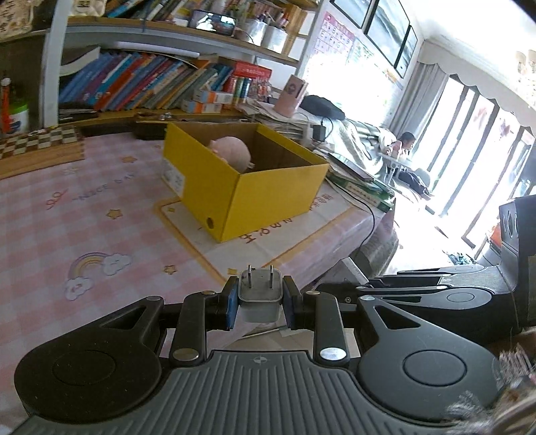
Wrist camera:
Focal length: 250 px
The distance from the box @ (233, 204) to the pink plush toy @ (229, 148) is 13.8 centimeters.
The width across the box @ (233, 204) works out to 29.2 centimeters.
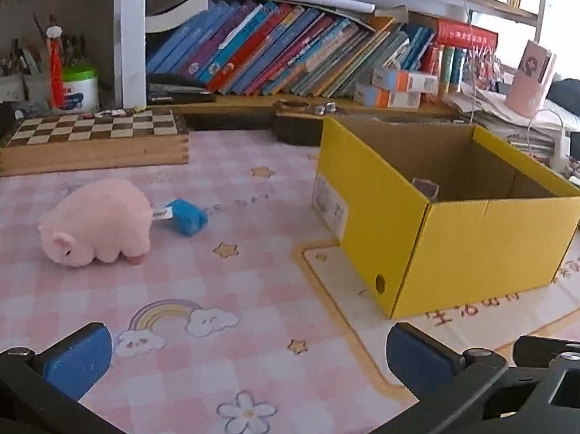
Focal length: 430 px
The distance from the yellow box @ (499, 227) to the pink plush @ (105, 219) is 34.0 centimeters.
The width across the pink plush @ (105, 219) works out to 7.0 centimeters.
